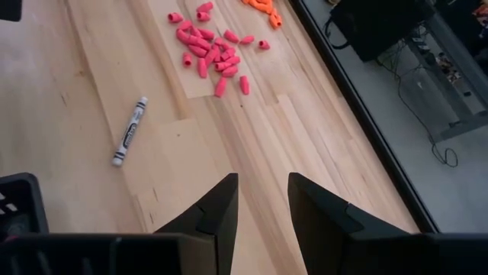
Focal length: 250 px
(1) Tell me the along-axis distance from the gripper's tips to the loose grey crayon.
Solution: About 14.1cm
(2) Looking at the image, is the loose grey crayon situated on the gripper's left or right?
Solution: Left
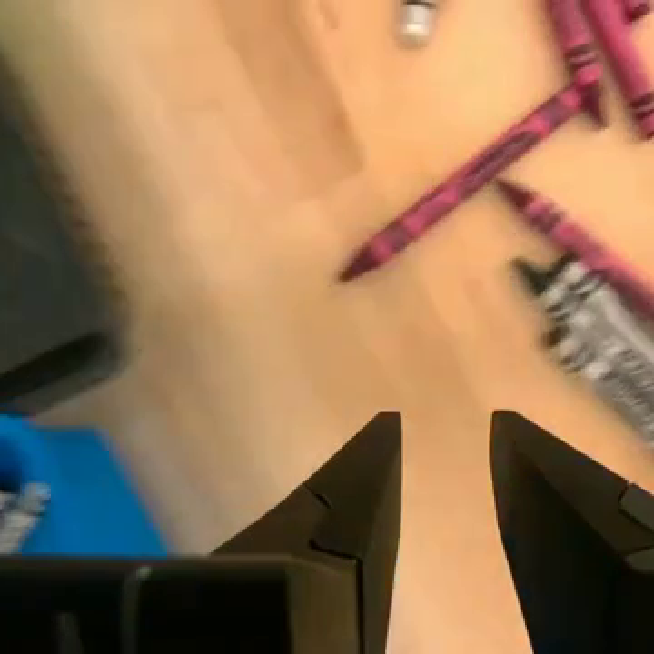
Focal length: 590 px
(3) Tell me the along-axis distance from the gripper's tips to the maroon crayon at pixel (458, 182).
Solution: About 8.7cm
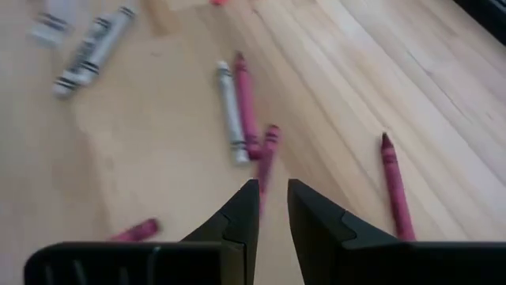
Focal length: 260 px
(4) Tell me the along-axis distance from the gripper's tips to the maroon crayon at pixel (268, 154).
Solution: About 6.1cm
